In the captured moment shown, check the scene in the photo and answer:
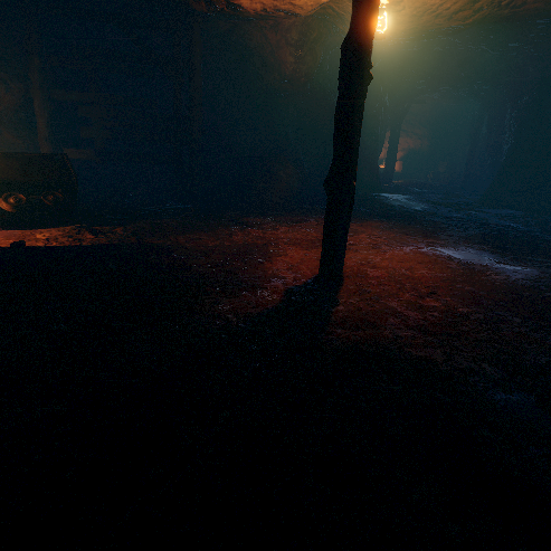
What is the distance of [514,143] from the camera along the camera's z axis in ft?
41.2

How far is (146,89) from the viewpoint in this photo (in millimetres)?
10425

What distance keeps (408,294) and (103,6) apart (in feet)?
32.3

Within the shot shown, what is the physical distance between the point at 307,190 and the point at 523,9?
22.1 feet

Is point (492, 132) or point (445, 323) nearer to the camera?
point (445, 323)

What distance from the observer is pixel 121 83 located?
33.5 ft

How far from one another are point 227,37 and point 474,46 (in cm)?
818

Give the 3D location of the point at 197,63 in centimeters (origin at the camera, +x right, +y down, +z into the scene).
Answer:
(-188, -520, 862)

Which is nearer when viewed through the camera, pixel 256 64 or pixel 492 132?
pixel 256 64

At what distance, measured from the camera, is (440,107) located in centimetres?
2054

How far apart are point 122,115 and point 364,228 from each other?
6.65 meters

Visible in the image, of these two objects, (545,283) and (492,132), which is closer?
(545,283)

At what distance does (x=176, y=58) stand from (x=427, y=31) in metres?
6.07

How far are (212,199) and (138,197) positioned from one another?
6.46ft

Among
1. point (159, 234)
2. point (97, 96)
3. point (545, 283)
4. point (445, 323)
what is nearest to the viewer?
point (445, 323)

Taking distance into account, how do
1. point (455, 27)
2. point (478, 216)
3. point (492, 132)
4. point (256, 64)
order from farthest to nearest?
point (492, 132) → point (478, 216) → point (256, 64) → point (455, 27)

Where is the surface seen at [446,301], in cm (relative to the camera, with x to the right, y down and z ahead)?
(238, 34, 486)

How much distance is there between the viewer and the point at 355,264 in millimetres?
5981

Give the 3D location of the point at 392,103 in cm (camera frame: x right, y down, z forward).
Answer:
(547, -804, 1605)

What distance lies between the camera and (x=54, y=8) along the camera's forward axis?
7.85 metres

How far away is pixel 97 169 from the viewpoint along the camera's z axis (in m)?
10.8

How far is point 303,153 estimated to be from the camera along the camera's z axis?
12269mm

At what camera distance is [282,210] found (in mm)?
9786
